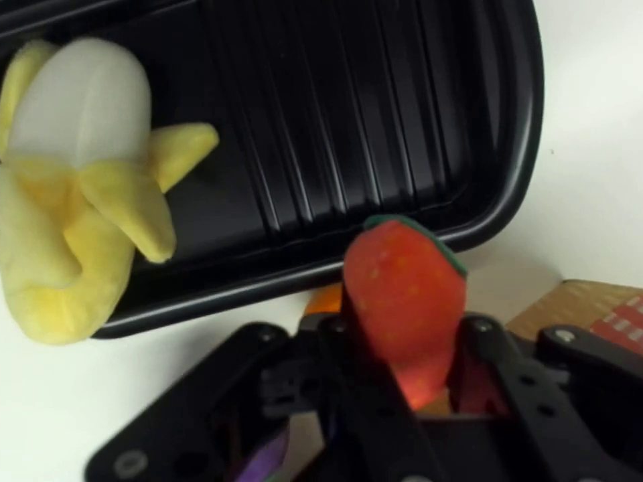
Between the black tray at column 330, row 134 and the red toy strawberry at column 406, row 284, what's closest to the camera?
The red toy strawberry

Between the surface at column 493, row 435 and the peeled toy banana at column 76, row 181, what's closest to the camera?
The surface at column 493, row 435

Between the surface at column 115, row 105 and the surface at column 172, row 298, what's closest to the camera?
The surface at column 115, row 105

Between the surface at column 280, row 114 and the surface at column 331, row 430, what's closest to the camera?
The surface at column 331, row 430

